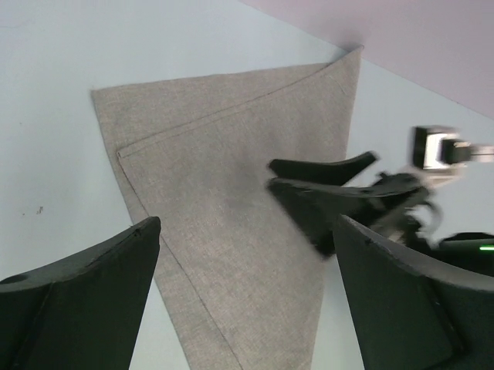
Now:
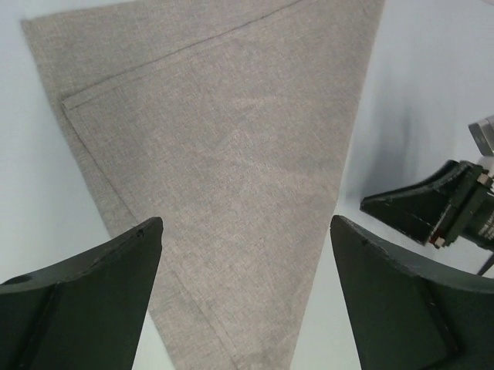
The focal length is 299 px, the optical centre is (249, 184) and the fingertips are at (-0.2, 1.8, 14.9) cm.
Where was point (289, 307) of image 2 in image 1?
[302, 335]
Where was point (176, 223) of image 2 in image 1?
[204, 256]
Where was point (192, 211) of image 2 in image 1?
[217, 245]
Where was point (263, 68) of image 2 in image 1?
[271, 130]
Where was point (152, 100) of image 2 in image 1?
[186, 152]
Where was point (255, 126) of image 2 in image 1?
[267, 176]
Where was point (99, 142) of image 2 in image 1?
[144, 185]
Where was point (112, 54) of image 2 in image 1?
[157, 116]
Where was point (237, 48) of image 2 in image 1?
[250, 115]
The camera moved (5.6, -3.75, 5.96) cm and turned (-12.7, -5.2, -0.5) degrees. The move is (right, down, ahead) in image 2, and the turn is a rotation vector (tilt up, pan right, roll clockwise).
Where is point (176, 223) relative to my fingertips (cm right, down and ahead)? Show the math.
Same point in image 1: (204, 256)
Lens distortion: small
Corrected for the turn = (204, 256) rotated by (12.7, 5.2, 0.5) degrees = (232, 188)
Parallax in x = 232 - 176 = 56 px
Pixels from centre = 232 - 249 = -17 px
Depth = (focal length · move right - pixels from centre · move ahead) / parallax = (299 · 5.6 - (-17) · 5.96) / 56 = (1674.4 - (-101.32)) / 56 = 1775.72 / 56 = 31.7 cm
Right of the camera = (x - centre x) · depth / focal length = (176 - 249) · 31.7 / 299 = -7.7 cm
Down from the camera = (y - centre y) · depth / focal length = (223 - 184) · 31.7 / 299 = 4.1 cm
Offset = (right, down, depth) - fingertips = (-7.7, 4.1, 31.7) - (-0.2, 1.8, 14.9) = (-7.5, 2.3, 16.8) cm
Would closing now pinch that exact spot? no
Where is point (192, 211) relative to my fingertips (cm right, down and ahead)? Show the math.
Same point in image 1: (217, 245)
Lens distortion: small
Corrected for the turn = (217, 245) rotated by (12.7, 5.2, 0.5) degrees = (244, 178)
Parallax in x = 244 - 192 = 52 px
Pixels from centre = 244 - 249 = -5 px
Depth = (focal length · move right - pixels from centre · move ahead) / parallax = (299 · 5.6 - (-5) · 5.96) / 52 = (1674.4 - (-29.8)) / 52 = 1704.2 / 52 = 32.8 cm
Right of the camera = (x - centre x) · depth / focal length = (192 - 249) · 32.8 / 299 = -6.3 cm
Down from the camera = (y - centre y) · depth / focal length = (211 - 184) · 32.8 / 299 = 3.0 cm
Offset = (right, down, depth) - fingertips = (-6.3, 3.0, 32.8) - (-0.2, 1.8, 14.9) = (-6.1, 1.2, 17.9) cm
Would closing now pinch that exact spot? no
